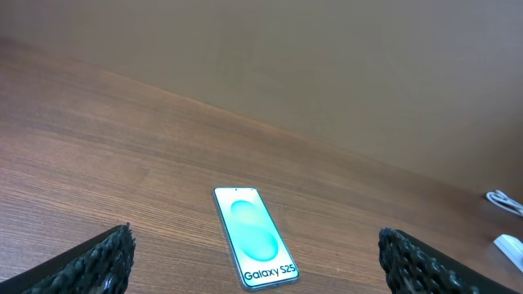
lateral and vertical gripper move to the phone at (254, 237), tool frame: Left: 0.8 cm; down: 16.6 cm
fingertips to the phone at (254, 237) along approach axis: 16.9 cm
